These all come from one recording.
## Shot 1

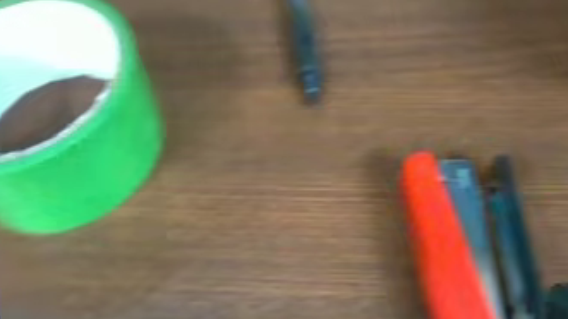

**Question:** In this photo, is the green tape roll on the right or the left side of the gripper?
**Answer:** Left.

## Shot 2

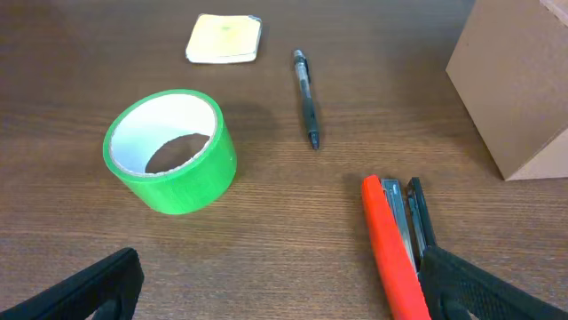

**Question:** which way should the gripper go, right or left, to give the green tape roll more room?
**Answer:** Right.

